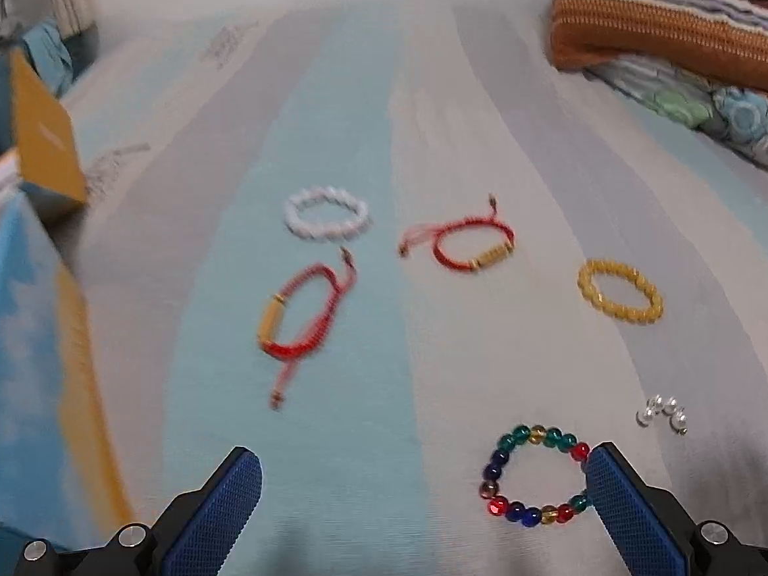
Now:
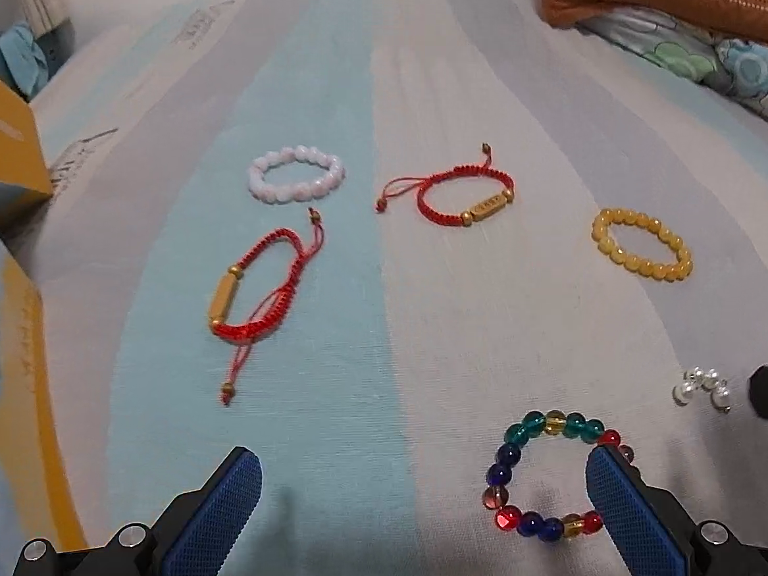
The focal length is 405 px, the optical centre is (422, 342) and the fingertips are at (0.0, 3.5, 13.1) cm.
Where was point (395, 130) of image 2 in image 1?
[414, 177]
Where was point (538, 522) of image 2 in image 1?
[522, 510]
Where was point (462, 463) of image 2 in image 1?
[463, 462]
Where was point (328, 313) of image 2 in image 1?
[360, 340]
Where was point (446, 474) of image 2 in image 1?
[449, 471]
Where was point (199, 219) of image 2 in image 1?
[241, 247]
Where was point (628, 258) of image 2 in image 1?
[607, 303]
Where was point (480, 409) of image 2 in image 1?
[479, 421]
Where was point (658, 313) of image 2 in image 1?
[629, 350]
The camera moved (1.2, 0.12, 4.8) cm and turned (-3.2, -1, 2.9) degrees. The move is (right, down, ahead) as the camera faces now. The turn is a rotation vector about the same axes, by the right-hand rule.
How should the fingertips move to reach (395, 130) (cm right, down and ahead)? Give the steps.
Match in image 1: (414, 177)
Lens distortion: too large to triangulate
Depth by eye ≈ 29.5 cm
Right of the camera ≈ -2.1 cm
Down from the camera ≈ -17.1 cm
Offset = (right, down, depth) - fingertips = (-2.1, -17.1, 29.5) - (0.0, 3.5, 13.1) = (-2.1, -20.6, 16.4) cm
Between the fingers? no
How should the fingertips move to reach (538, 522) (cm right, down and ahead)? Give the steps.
Match in image 1: (522, 510)
Lens distortion: large, but it mostly cancels out here
Without the rotation = (522, 510) rotated by (3.2, 1, -2.9) degrees = (535, 479)
Shift in y = 479 - 522 = -43 px
Pixels from centre = 479 - 342 = 137 px
Depth = (focal length · move down - pixels from centre · move ahead) / shift = (405 · 0.12 - 137 · 4.8) / (-43) = (48.6 - 657.6) / (-43) = -609 / (-43) = 14.2 cm
Right of the camera ≈ 4.5 cm
Down from the camera ≈ 7.0 cm
Offset = (right, down, depth) - fingertips = (4.5, 7.0, 14.2) - (0.0, 3.5, 13.1) = (4.5, 3.5, 1.1) cm
Between the fingers? no
